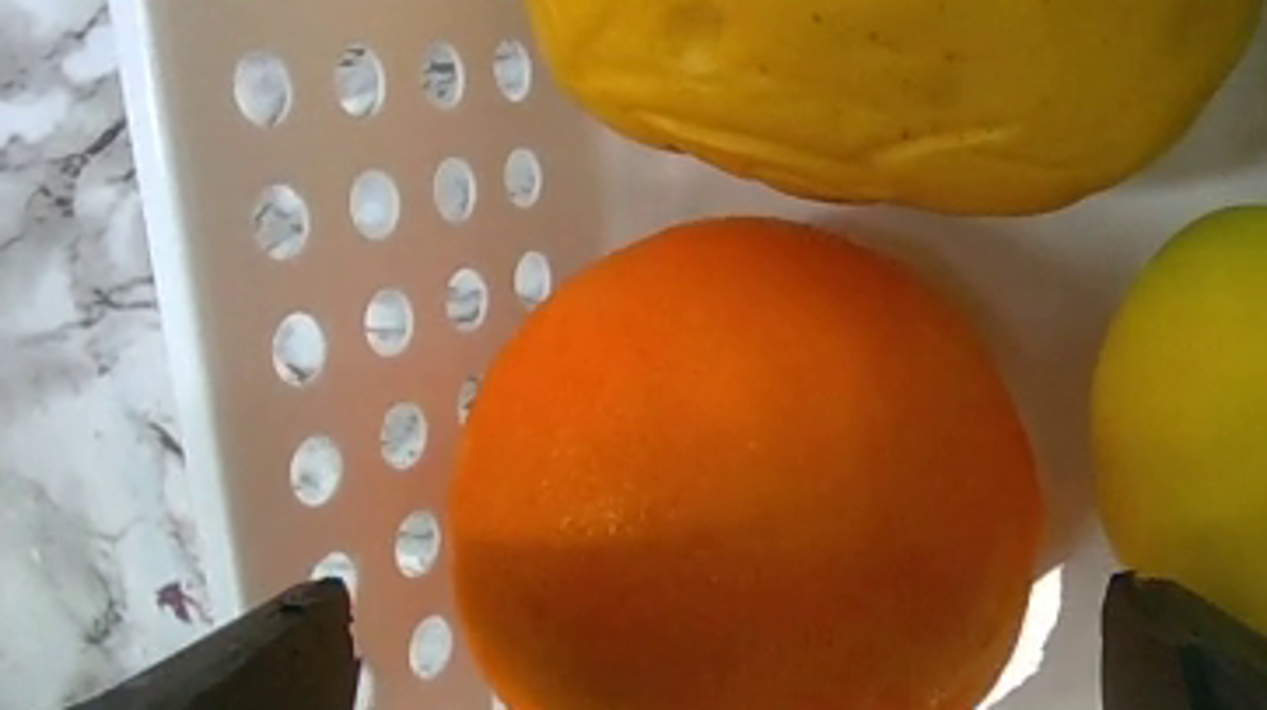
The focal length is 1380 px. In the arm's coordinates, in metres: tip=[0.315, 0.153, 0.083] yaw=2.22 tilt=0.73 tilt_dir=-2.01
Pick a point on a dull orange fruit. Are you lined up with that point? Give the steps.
Dull orange fruit: at (750, 491)
Spot straight below the gripper: (734, 612)
Error right in the image ≈ 0.003 m
Error up in the image ≈ 0.014 m
Image right, in the arm's axes = (cos(yaw), sin(yaw)) = (cos(2.22), sin(2.22)) = (-0.605, 0.797)
Image up, in the arm's axes = (-sin(yaw), cos(yaw)) = (-0.797, -0.605)
Move = error right * image right + error up * image up = 0.003 * (-0.605, 0.797) + 0.014 * (-0.797, -0.605) = (-0.013, -0.006) m
Goal = tip + move = (0.315, 0.153) + (-0.013, -0.006) = (0.302, 0.147) m
Distance to move = sqrt((-0.013)^2 + (-0.006)^2) = 0.014 m
Lined up (within 0.02 m)? 0.014 < 0.02, so yes
